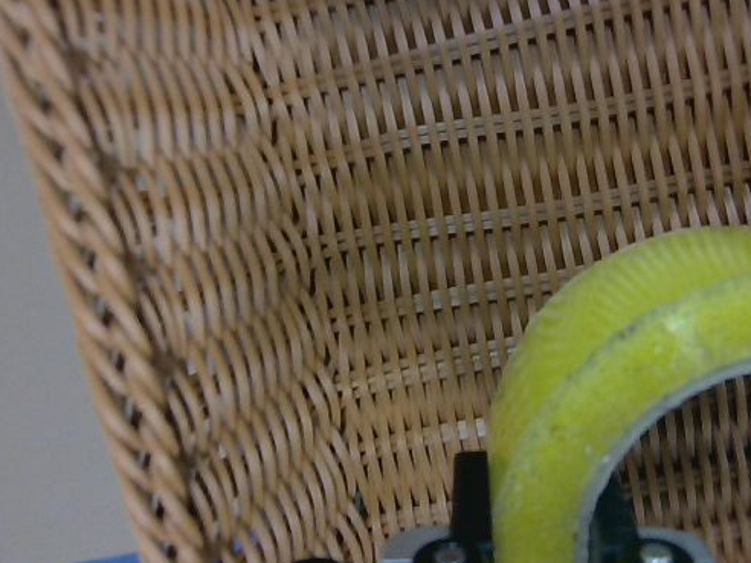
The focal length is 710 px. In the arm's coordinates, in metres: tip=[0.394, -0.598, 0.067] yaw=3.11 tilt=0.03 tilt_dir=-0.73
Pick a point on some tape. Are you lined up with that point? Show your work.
Tape: at (683, 312)
Going straight down, the gripper lands at: (530, 499)
Offset right in the image ≈ 0.028 m
Offset up in the image ≈ 0.048 m
Image right, in the arm's axes = (cos(yaw), sin(yaw)) = (cos(3.11), sin(3.11)) = (-1.000, 0.032)
Image up, in the arm's axes = (-sin(yaw), cos(yaw)) = (-0.032, -1.000)
Move = offset right × image right + offset up × image up = 0.028 × (-1.000, 0.032) + 0.048 × (-0.032, -1.000) = (-0.030, -0.047) m
Goal = tip + move = (0.394, -0.598) + (-0.030, -0.047) = (0.364, -0.645) m
Length of the move = √((-0.030)² + (-0.047)²) = 0.056 m
Lined up (within 0.02 m)? 0.056 ≥ 0.02, so no
